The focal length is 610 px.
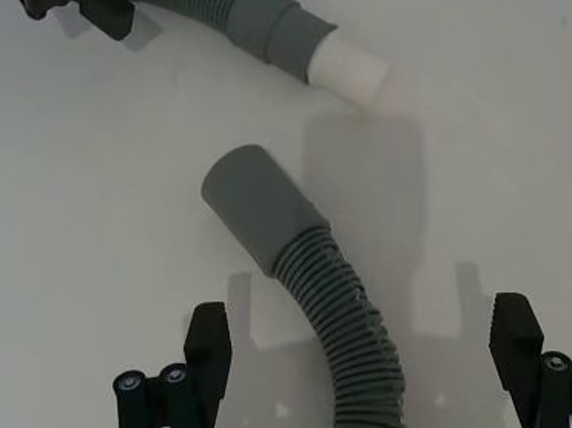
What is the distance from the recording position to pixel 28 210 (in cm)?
22.1

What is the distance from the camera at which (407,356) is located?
0.187 m

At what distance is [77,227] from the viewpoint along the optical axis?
217 mm

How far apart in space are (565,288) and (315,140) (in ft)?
0.332

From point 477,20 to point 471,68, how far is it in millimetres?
24

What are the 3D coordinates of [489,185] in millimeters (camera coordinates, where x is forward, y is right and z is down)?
(211, 72, -10)

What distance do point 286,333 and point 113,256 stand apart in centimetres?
6.5

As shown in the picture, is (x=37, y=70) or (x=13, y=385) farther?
(x=37, y=70)

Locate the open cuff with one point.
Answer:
(258,200)

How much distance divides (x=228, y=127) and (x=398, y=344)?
0.331 feet

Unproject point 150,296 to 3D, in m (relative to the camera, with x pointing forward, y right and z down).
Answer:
(0.203, -0.044, 0.027)

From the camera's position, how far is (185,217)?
0.215m

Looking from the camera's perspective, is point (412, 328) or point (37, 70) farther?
point (37, 70)

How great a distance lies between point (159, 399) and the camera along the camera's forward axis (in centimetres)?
14.6

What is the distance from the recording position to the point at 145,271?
20.7 cm

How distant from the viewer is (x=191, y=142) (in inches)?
8.96

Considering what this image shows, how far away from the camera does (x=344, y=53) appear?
0.219 meters
